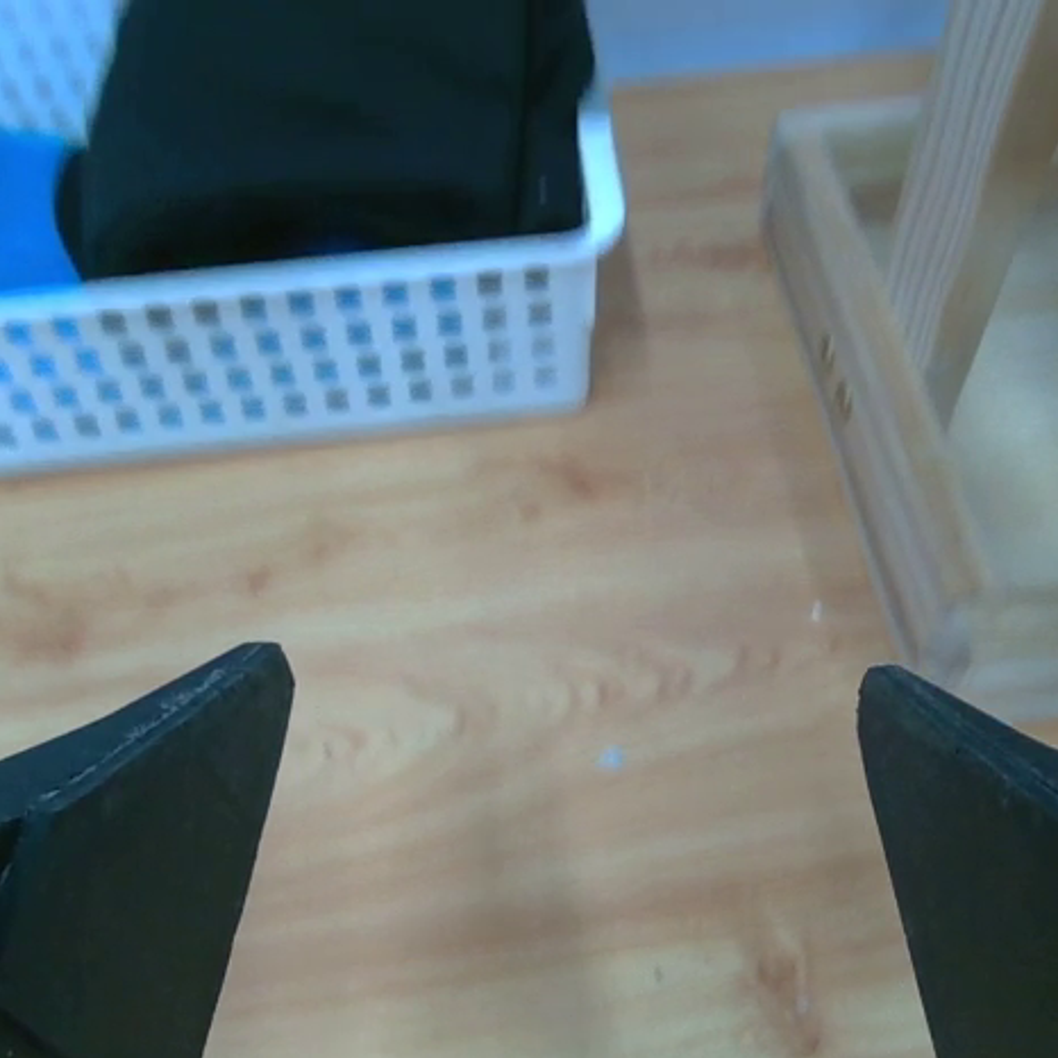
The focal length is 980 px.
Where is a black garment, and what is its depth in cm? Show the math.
Location: (314, 126)
Edges: (89, 139), (575, 139)
Size in the image = 575 − 89 = 486 px
Physical size ≈ 15.3 cm
Depth = focal length × physical size ÷ size in the image = 980 × 15.3 ÷ 486 = 30.9 cm
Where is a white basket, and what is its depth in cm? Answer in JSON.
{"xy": [434, 334], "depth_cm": 32.3}
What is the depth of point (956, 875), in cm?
11.0
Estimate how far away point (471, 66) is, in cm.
32.4
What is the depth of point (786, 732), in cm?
29.6
